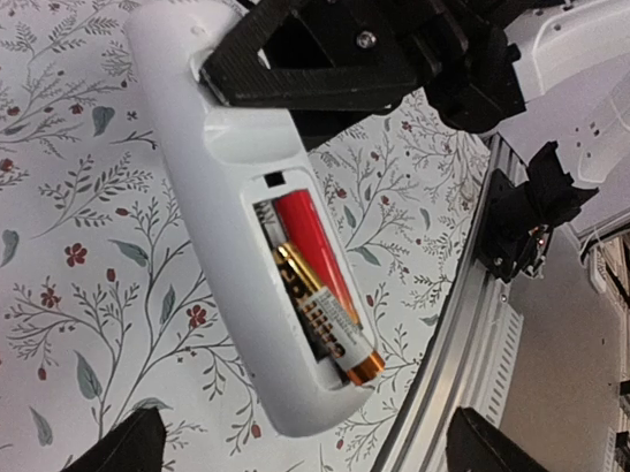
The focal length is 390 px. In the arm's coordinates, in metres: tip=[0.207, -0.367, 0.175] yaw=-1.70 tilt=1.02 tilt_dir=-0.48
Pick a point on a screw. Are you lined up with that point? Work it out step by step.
Screw: pixel (365, 39)
Going straight down, the gripper lands at: (297, 435)
Offset right in the image ≈ 0.004 m
Offset up in the image ≈ 0.123 m
Image right, in the arm's axes = (cos(yaw), sin(yaw)) = (cos(-1.70), sin(-1.70)) = (-0.129, -0.992)
Image up, in the arm's axes = (-sin(yaw), cos(yaw)) = (0.992, -0.129)
Move = offset right * image right + offset up * image up = 0.004 * (-0.129, -0.992) + 0.123 * (0.992, -0.129) = (0.121, -0.020) m
Goal = tip + move = (0.207, -0.367) + (0.121, -0.020) = (0.328, -0.387) m
Length of the move = sqrt(0.121^2 + (-0.020)^2) = 0.123 m
Lined up (within 0.02 m)? 0.123 >= 0.02, so no
